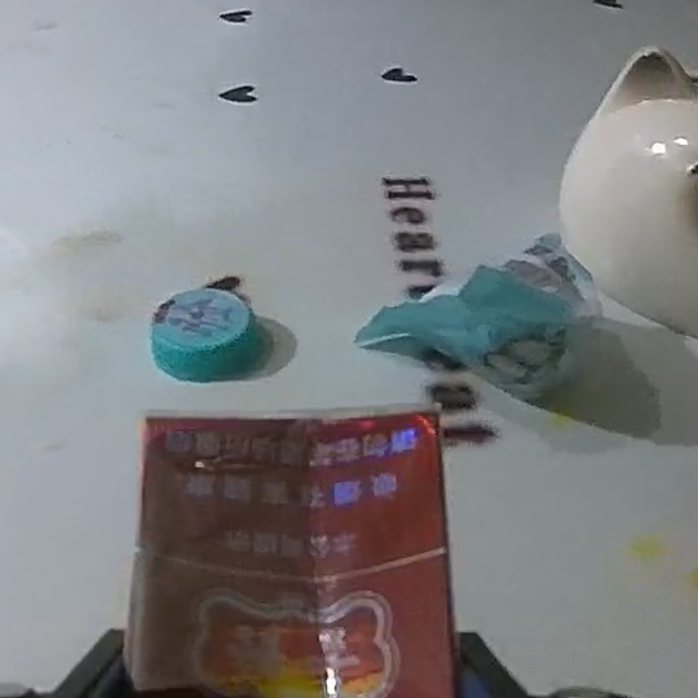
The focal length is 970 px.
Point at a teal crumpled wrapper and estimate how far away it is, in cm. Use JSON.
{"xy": [481, 328], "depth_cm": 35.3}
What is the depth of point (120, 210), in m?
0.53
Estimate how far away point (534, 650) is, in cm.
31.9
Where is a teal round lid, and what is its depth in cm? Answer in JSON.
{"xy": [206, 332], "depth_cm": 41.9}
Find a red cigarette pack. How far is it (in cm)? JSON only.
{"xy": [296, 581], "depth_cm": 13.9}
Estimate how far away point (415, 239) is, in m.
0.50
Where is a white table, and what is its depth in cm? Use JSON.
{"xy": [48, 425], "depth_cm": 40.1}
